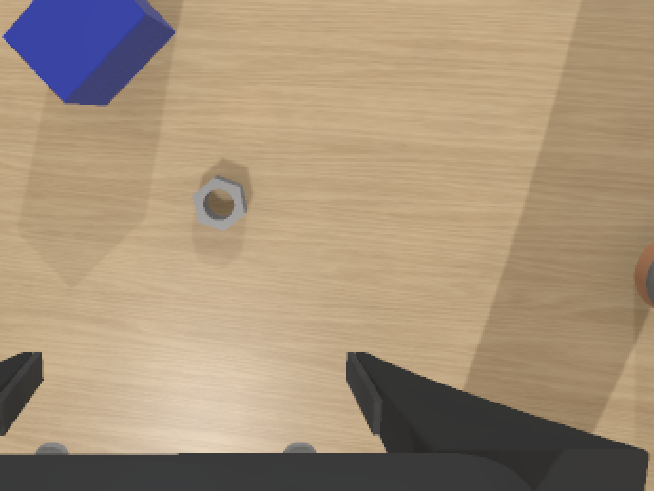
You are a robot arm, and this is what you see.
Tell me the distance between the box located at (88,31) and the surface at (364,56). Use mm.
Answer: Roughly 173mm.
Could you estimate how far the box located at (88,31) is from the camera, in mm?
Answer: Roughly 318mm.
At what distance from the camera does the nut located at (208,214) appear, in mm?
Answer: Roughly 401mm.
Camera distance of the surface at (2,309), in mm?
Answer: Roughly 427mm.
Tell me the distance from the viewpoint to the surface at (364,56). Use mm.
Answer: Roughly 397mm.
